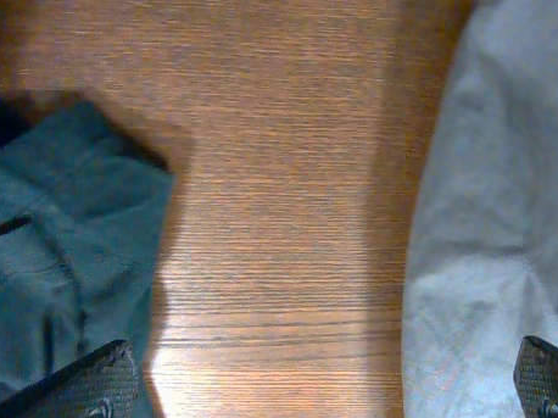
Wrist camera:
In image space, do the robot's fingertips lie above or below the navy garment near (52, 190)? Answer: In the camera image, the robot's fingertips are below the navy garment near (52, 190).
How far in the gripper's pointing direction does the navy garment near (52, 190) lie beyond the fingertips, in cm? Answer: Estimated 6.9 cm.
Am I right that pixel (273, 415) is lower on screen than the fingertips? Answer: Yes.
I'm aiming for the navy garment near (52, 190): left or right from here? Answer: Left for the navy garment near (52, 190).
